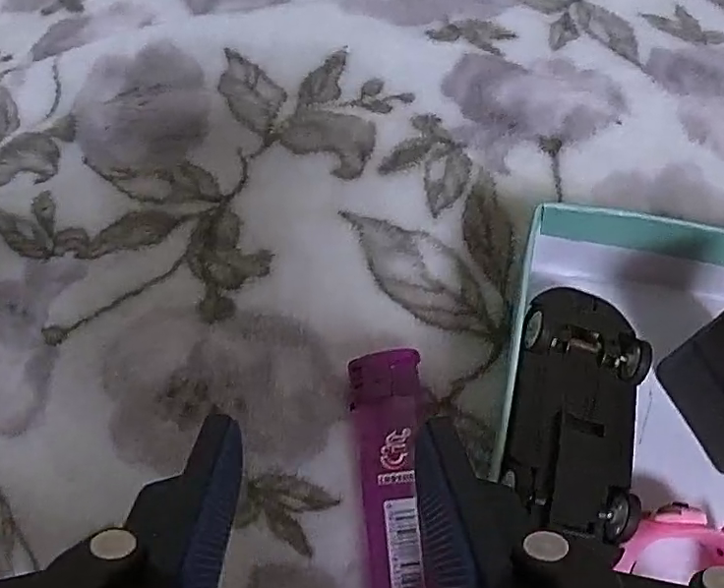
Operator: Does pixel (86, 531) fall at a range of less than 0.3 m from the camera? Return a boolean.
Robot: True
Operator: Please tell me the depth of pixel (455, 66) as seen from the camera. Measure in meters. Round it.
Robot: Roughly 0.22 m
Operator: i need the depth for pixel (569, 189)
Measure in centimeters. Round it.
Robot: Roughly 20 cm
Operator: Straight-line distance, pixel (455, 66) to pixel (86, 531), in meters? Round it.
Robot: Roughly 0.21 m
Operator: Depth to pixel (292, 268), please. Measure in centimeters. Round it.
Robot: Roughly 19 cm
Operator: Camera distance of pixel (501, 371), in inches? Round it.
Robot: Roughly 7 in
